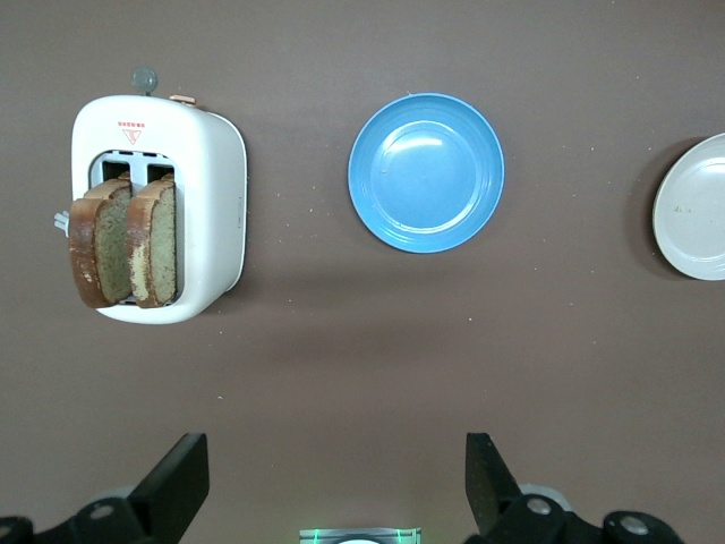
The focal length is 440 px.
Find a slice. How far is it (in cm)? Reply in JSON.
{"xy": [96, 223], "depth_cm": 35.7}
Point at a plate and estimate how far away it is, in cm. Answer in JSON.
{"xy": [426, 158], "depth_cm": 56.6}
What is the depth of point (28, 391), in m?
0.626
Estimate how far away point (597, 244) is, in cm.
60.8
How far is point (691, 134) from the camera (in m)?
0.578
